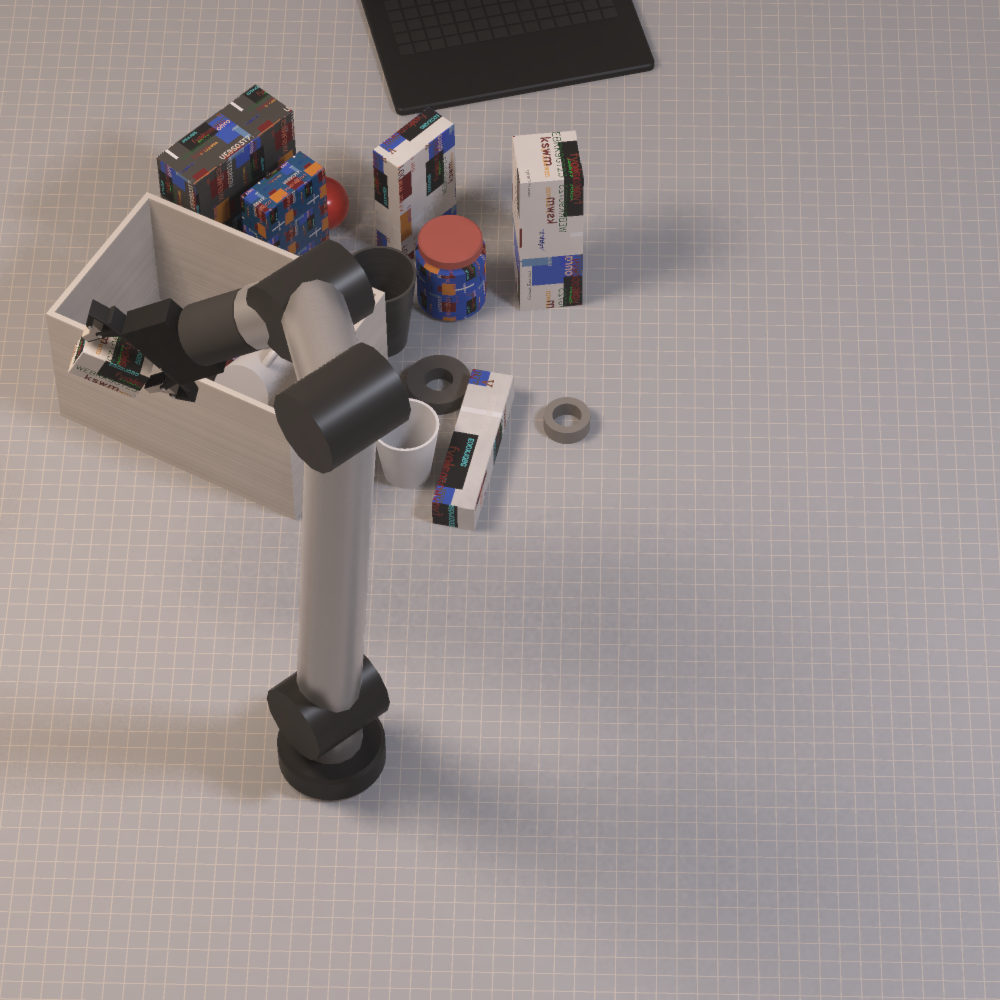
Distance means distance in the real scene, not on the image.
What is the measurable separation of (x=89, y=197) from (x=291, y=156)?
0.948 ft

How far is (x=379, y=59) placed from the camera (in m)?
4.83

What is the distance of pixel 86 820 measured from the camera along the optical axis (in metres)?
4.17

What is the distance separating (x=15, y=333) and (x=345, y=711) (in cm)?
72.7

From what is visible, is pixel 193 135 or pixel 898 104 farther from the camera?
pixel 898 104

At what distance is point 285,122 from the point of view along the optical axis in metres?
4.49

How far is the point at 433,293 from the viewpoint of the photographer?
14.902 ft

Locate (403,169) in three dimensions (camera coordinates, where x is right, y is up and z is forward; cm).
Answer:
(-10.6, 36.2, 450.9)

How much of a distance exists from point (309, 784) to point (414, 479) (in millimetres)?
414

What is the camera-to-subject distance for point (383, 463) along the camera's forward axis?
441.0 centimetres

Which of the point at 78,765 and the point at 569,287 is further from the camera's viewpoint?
the point at 569,287

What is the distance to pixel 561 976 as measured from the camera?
4050 mm

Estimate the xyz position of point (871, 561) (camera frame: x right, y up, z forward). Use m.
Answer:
(0.394, -0.065, 4.365)

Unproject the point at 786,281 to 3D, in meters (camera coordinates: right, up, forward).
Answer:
(0.321, 0.245, 4.611)

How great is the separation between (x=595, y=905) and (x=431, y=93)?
44.17 inches

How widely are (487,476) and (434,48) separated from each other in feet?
2.13

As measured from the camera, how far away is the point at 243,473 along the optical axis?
172.90 inches

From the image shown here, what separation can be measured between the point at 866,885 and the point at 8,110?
1.43 metres

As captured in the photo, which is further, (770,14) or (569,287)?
(770,14)

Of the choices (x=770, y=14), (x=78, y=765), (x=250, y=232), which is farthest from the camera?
(x=770, y=14)

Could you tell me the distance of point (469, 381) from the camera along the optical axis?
4475mm

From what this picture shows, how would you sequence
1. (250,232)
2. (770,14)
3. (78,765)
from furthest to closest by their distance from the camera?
(770,14)
(250,232)
(78,765)

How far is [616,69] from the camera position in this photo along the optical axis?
15.749ft
